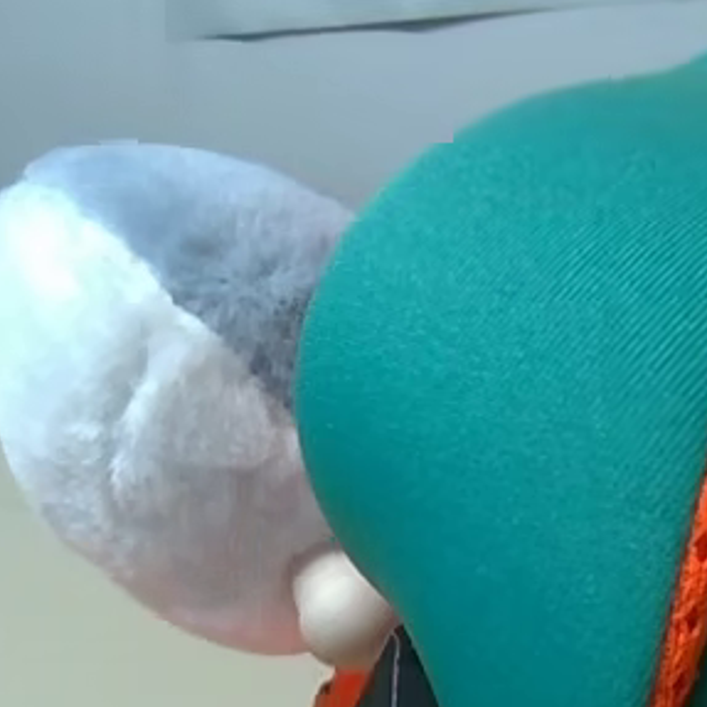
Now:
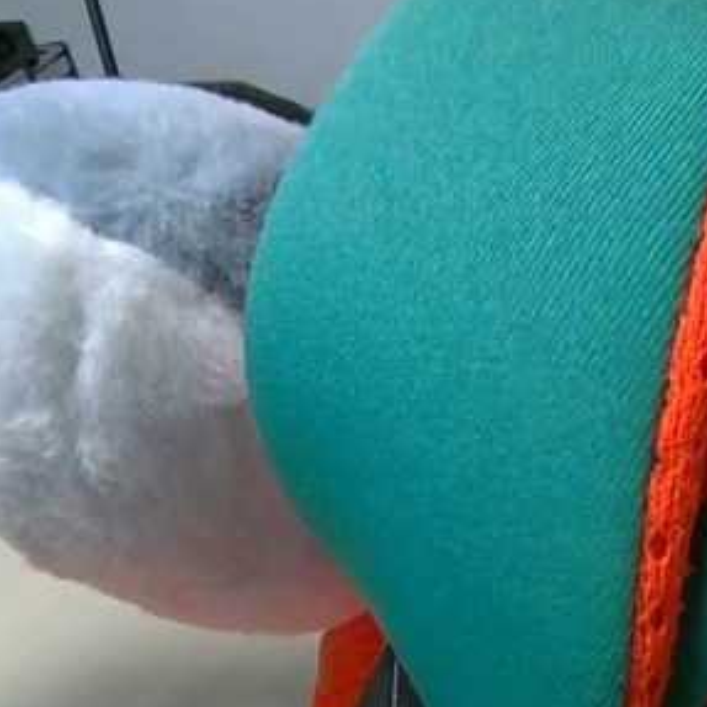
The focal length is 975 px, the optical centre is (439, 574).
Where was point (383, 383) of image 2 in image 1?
moved
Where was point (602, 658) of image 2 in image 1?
moved
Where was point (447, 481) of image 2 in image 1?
moved
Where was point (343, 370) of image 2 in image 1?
moved
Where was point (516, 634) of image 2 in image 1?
moved
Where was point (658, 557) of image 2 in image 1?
moved
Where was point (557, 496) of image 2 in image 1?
moved
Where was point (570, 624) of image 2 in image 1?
moved
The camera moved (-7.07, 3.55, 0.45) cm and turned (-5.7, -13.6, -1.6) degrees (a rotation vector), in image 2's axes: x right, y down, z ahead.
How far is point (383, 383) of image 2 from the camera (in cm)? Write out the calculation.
Match in image 1: it moved, so can't triangulate
Depth ≈ 7.8 cm
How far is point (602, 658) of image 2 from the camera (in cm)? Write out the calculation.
Match in image 1: it moved, so can't triangulate
Depth ≈ 7.3 cm
